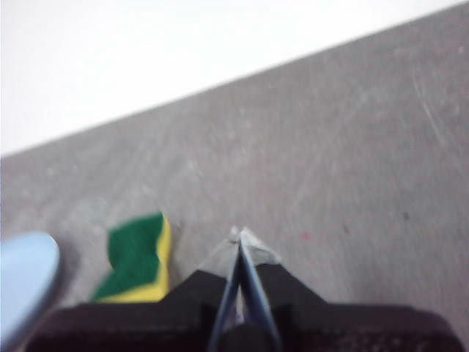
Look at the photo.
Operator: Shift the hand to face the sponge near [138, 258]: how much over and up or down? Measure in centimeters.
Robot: left by 10.2 cm, down by 12.5 cm
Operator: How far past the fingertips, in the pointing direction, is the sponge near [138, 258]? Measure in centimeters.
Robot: 16.3 cm
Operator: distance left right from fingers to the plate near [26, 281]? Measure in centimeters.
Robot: left by 26.0 cm
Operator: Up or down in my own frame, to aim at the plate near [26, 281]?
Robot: down
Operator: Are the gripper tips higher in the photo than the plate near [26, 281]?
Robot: yes
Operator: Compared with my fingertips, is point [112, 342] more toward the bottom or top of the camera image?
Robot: bottom
